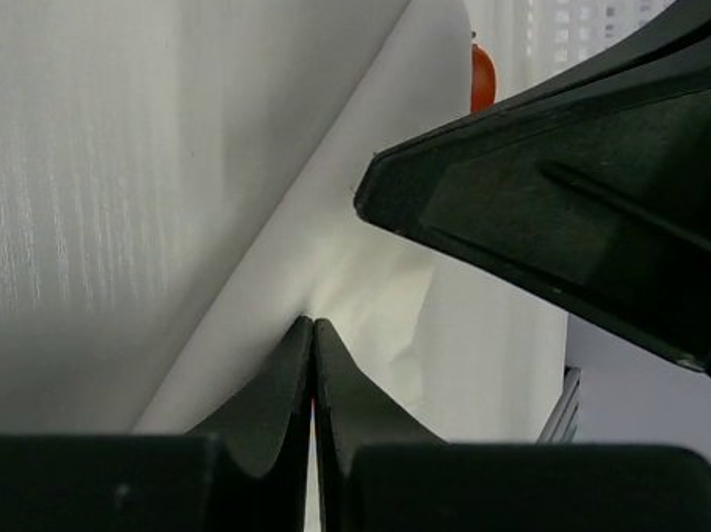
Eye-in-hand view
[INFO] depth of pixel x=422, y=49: 7.9 inches.
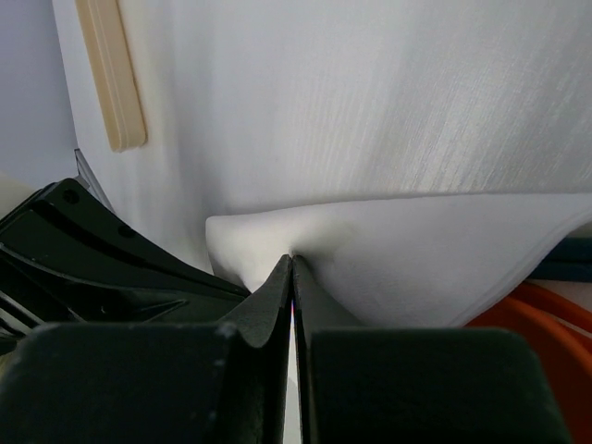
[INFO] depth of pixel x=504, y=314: 3.6 inches.
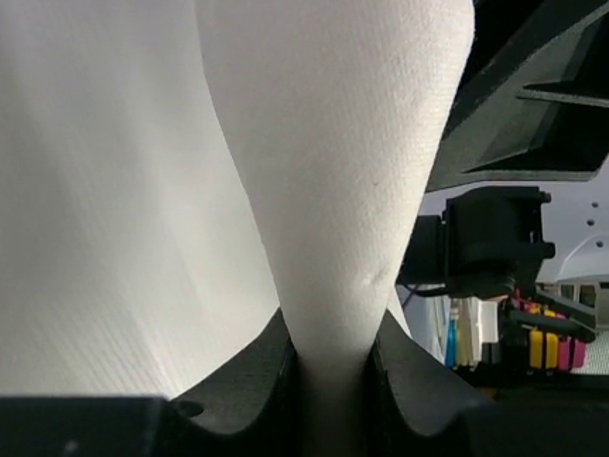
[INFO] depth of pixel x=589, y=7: 5.1 inches.
